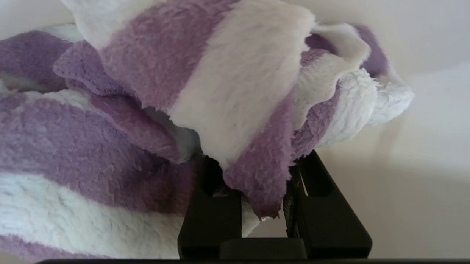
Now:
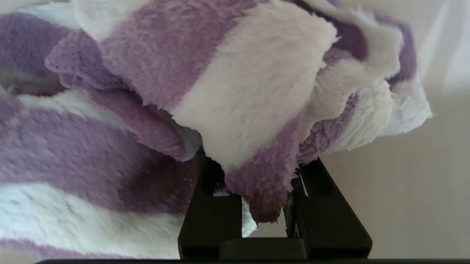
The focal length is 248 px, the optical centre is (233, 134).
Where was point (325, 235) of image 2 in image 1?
on the gripper
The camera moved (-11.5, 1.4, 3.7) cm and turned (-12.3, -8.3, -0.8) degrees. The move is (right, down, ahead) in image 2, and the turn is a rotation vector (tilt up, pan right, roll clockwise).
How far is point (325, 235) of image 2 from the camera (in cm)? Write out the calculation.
In image 1: it moves with the camera, so can't triangulate
Depth by eye ≈ 7.2 cm
